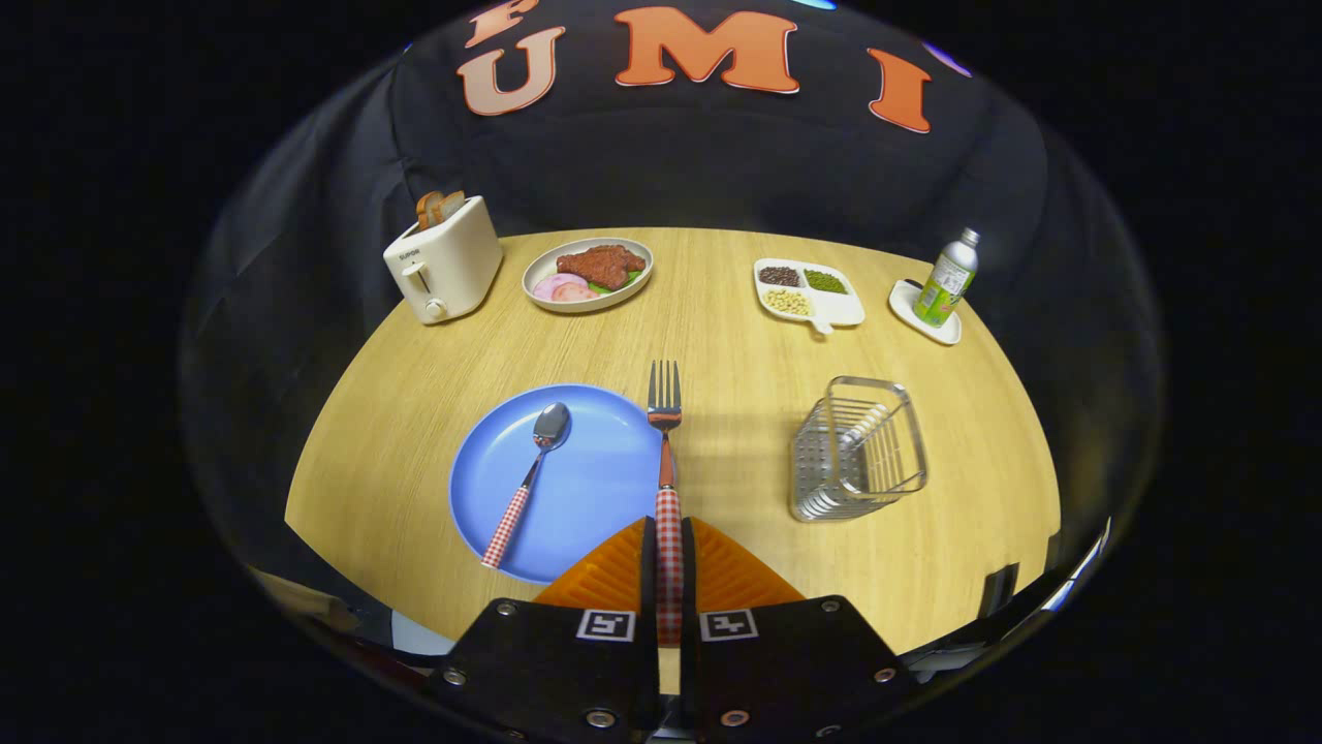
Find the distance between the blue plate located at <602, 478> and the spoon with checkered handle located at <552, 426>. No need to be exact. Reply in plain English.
Just about 73 mm.

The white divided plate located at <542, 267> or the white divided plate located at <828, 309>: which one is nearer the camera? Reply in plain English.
The white divided plate located at <828, 309>, I think.

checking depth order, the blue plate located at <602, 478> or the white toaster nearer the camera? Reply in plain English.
It's the blue plate.

